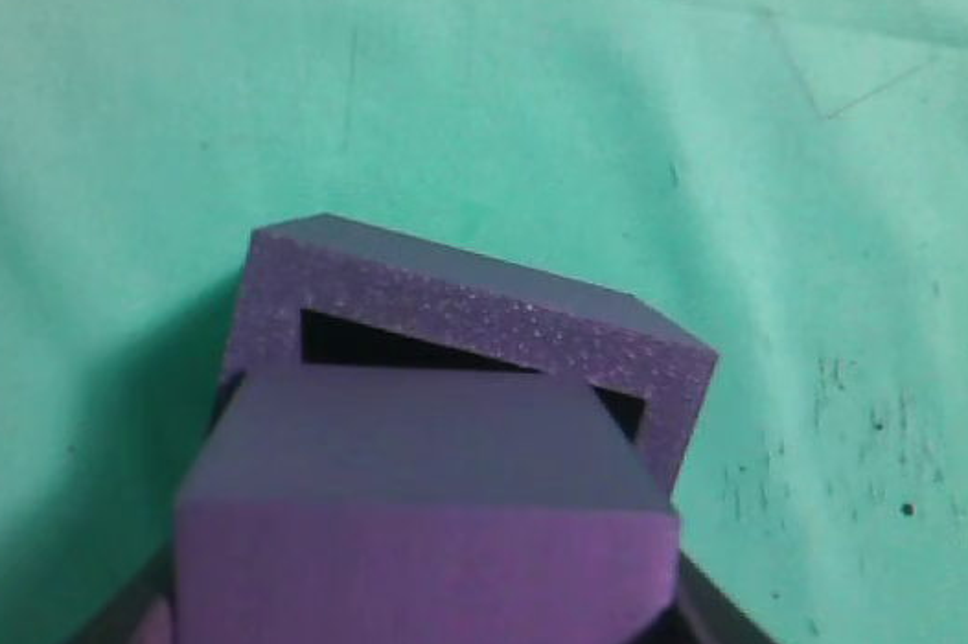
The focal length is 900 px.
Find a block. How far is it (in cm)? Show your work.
Position in the image: (335, 289)
Edges: (242, 284), (700, 407)
Apparent size = √((700 - 242)² + (407 - 284)²) = 474 px
True size ≈ 8.2 cm
Distance from the camera = focal length · true size / apparent size = 900 · 8.2 / 474 = 15.6 cm
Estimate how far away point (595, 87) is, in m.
0.23
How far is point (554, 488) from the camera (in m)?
0.10
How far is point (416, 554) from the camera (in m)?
0.10
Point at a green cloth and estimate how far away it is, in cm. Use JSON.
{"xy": [744, 137], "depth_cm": 23.0}
